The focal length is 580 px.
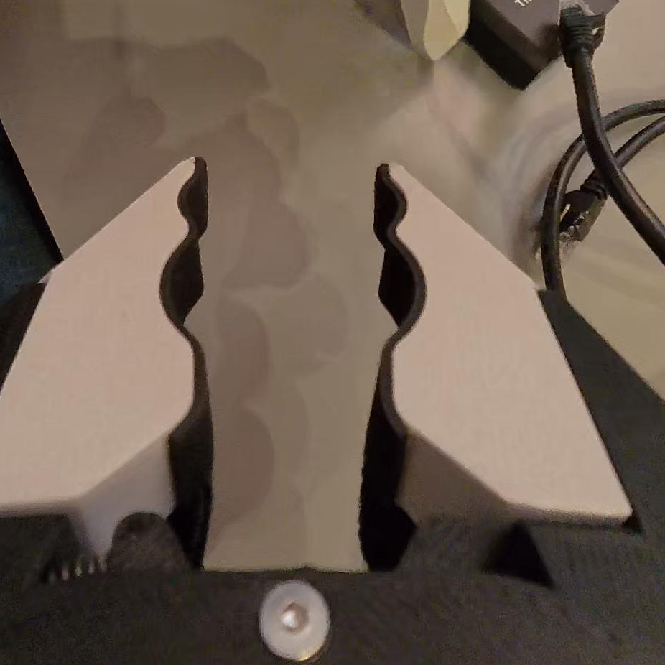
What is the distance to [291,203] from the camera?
0.21 meters

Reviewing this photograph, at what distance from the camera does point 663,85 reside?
24.0cm

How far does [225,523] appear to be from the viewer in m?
0.20

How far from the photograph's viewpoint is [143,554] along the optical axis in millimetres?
61

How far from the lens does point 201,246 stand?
205mm

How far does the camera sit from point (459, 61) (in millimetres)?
227

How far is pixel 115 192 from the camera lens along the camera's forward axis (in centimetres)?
20.1

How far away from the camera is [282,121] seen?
0.21m

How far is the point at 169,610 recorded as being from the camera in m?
0.06
